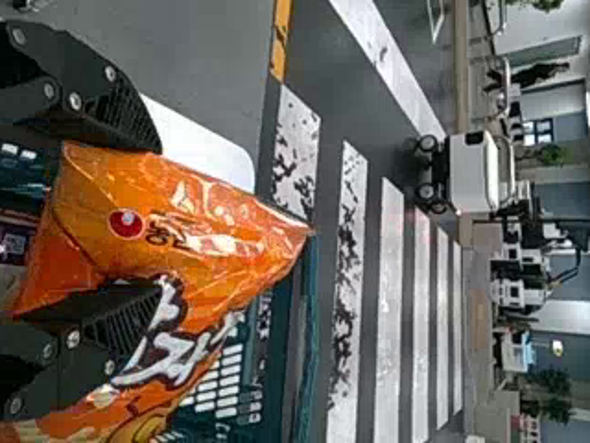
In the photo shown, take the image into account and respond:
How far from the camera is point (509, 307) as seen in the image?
8841 mm

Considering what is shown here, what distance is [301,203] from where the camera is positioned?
2.103 m

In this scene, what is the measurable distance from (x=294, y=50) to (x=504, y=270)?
24.887 ft

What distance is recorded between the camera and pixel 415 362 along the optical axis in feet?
12.142

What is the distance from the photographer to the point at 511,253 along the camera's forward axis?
799.7 centimetres

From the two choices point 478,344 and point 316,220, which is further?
point 478,344

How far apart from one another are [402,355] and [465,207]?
5.292 ft

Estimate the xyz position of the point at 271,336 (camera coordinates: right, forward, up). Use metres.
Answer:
(-0.020, 0.349, -0.100)

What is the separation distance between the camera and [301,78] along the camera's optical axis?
2167 millimetres

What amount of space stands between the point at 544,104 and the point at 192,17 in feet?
45.994

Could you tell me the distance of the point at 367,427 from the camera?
8.872ft

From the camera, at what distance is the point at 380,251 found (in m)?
3.088

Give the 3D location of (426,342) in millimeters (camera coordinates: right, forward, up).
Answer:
(1339, 4066, -1230)

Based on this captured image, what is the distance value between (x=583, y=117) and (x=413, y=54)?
1069.4cm

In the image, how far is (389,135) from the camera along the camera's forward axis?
11.140 ft

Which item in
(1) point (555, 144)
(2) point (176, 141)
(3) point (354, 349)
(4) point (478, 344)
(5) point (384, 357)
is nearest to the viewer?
(2) point (176, 141)

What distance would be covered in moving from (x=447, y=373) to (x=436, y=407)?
63.5cm

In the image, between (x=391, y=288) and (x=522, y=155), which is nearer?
(x=391, y=288)

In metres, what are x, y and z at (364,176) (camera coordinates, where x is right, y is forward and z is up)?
(0.494, 2.871, 0.324)

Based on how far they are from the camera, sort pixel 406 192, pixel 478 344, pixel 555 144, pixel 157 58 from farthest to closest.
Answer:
pixel 555 144 → pixel 478 344 → pixel 406 192 → pixel 157 58

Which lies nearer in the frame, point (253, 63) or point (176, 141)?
point (176, 141)

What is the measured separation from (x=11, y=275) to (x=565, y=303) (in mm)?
13534

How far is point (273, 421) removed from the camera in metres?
0.327
